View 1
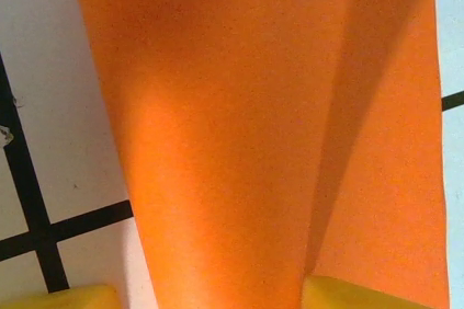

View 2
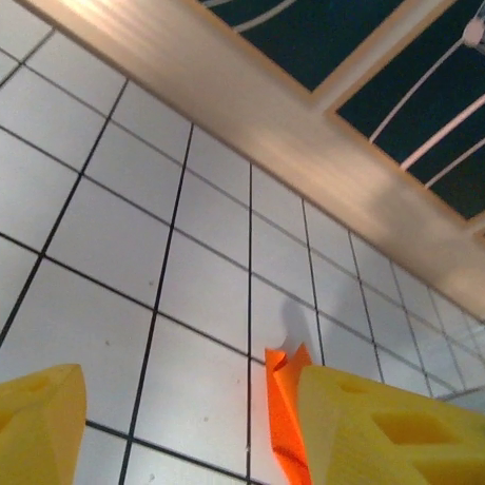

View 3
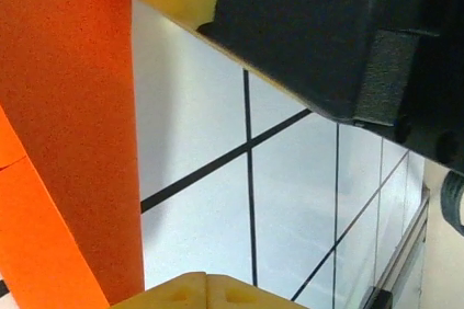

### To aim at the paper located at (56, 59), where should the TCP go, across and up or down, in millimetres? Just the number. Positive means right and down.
-33, -45

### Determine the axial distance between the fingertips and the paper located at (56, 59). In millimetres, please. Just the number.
25

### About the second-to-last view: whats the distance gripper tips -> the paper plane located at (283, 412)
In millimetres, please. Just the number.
286

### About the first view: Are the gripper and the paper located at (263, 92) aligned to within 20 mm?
nope

